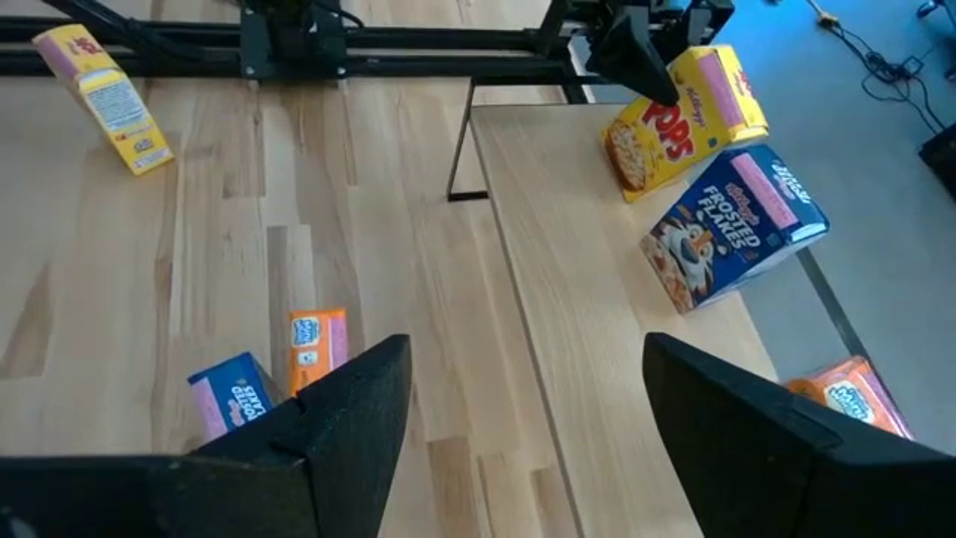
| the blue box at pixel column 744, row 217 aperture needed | 8cm |
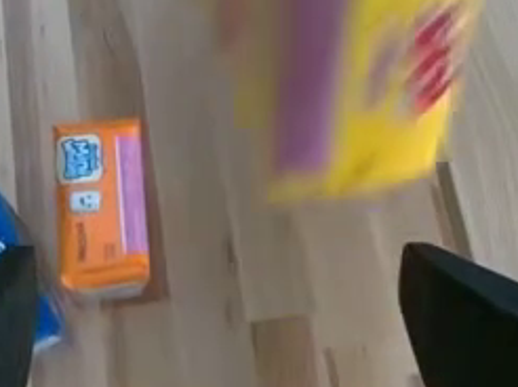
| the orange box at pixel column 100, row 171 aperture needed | 4cm |
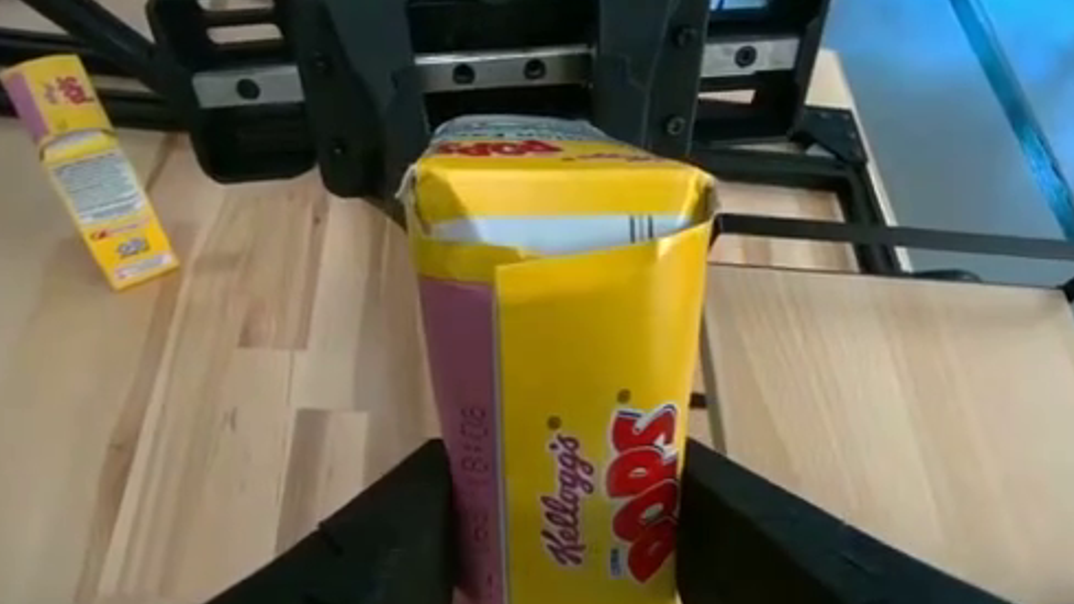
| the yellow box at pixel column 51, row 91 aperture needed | 4cm |
